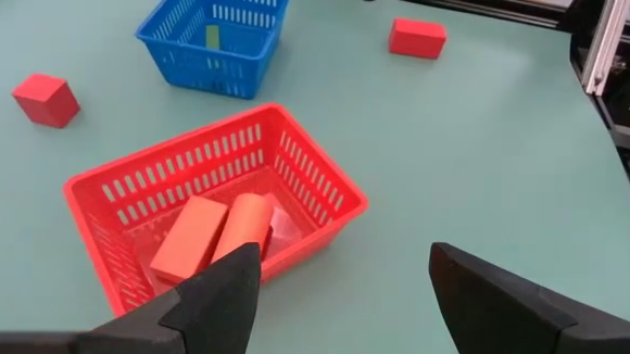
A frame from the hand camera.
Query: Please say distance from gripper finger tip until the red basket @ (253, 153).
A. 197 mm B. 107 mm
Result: A
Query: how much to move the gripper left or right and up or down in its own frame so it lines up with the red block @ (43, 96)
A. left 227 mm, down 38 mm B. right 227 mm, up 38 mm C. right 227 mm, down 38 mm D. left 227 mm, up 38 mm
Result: D
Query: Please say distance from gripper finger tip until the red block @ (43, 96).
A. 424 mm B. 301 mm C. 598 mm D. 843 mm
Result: B
